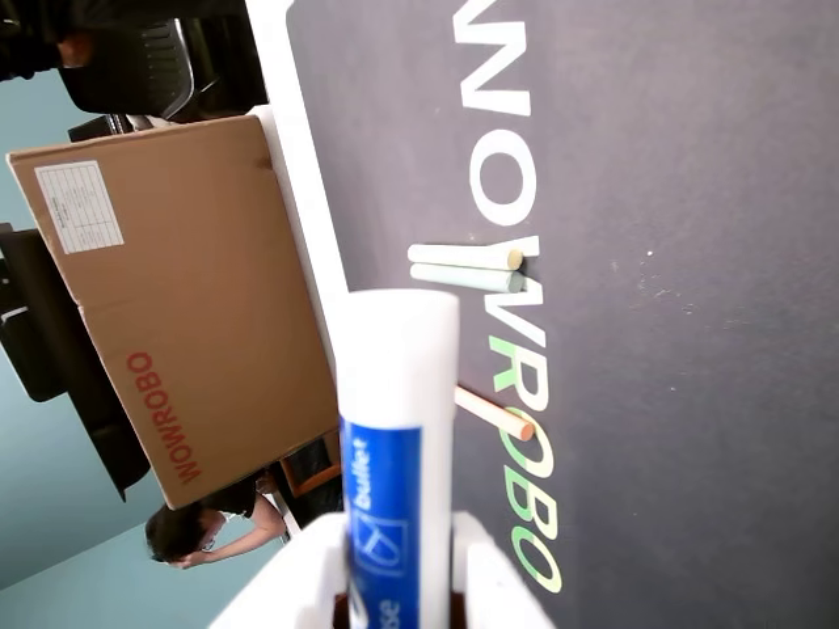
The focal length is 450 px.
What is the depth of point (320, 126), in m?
0.322
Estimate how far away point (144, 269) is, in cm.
44.9
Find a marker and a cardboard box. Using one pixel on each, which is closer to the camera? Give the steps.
Marker: at (488, 281), depth: about 20.9 cm
Cardboard box: at (164, 223), depth: about 44.8 cm
Compare the depths: 20.9 < 44.8
Answer: marker
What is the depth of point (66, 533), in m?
2.772
